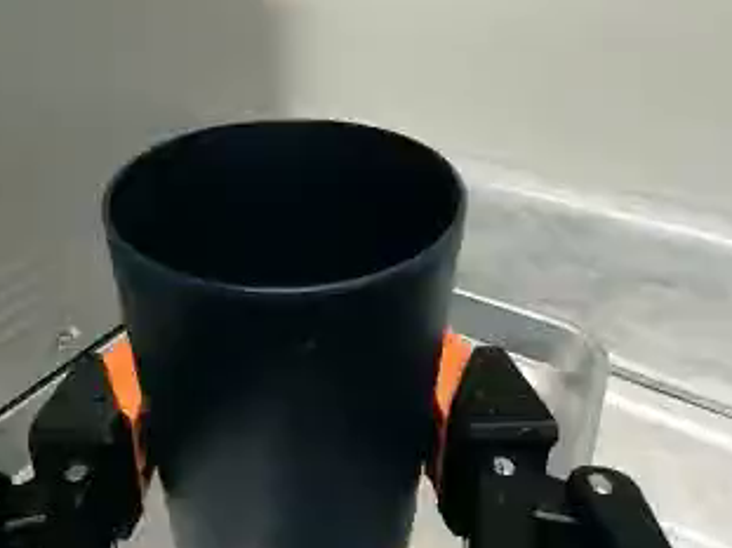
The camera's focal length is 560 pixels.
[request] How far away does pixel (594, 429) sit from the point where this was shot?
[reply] Approximately 0.299 m.
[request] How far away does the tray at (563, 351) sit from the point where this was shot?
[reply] Approximately 0.350 m.
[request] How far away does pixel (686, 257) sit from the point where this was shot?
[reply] Approximately 0.341 m.
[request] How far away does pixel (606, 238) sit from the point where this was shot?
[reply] Approximately 0.354 m.
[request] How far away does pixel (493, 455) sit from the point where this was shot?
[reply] Approximately 0.130 m.
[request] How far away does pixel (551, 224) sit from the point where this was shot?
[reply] Approximately 0.363 m.
